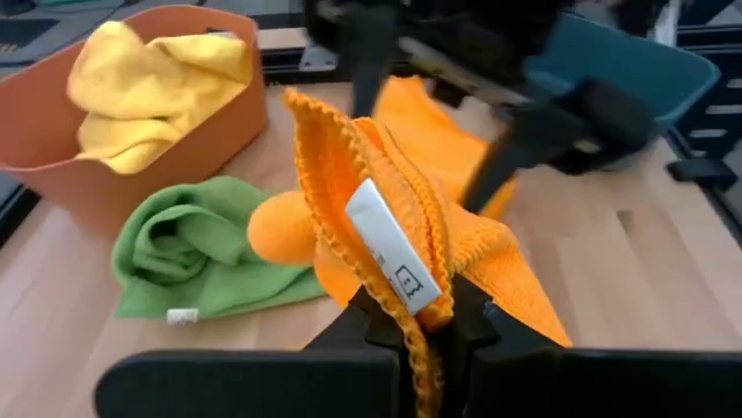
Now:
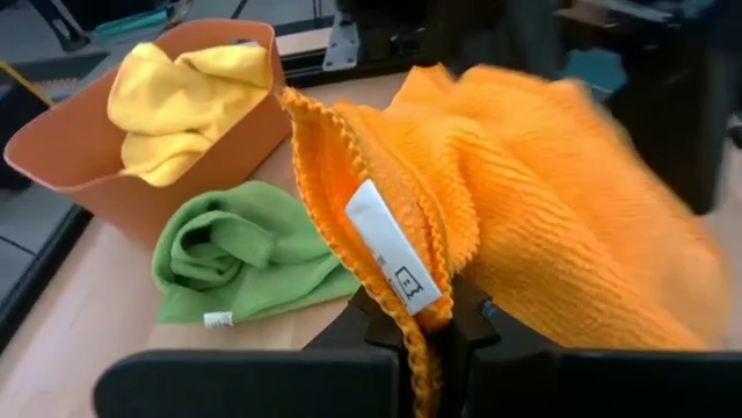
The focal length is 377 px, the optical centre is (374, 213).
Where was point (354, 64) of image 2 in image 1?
[333, 67]
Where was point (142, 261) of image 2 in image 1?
[95, 252]
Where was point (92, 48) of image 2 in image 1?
[37, 14]
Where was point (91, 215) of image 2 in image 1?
[37, 199]
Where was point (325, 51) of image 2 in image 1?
[302, 51]
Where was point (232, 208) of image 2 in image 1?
[203, 202]
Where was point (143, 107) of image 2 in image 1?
[108, 88]
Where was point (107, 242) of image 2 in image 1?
[53, 229]
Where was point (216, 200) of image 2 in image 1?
[187, 193]
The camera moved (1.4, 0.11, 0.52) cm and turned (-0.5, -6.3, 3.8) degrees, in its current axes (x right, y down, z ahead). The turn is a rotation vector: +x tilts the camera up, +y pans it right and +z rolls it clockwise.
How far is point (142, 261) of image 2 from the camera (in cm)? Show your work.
In image 1: (95, 252)
Lens distortion: small
Corrected for the turn = (95, 252) rotated by (0.5, 6.3, -3.8) degrees = (158, 262)
Disparity in x = 158 - 142 = 16 px
Pixels from centre = 158 - 374 = -216 px
Depth = (focal length * move right - pixels from centre * move ahead) / disparity = (377 * 1.4 - (-216) * 0.52) / 16 = (527.8 - (-112.32)) / 16 = 640.12 / 16 = 40.0 cm
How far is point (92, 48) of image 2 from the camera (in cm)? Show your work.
In image 1: (37, 14)
Lens distortion: small
Corrected for the turn = (37, 14) rotated by (0.5, 6.3, -3.8) degrees = (93, 47)
Disparity in x = 93 - 92 = 1 px, too small to triangulate
Estimated depth: about 342.4 cm
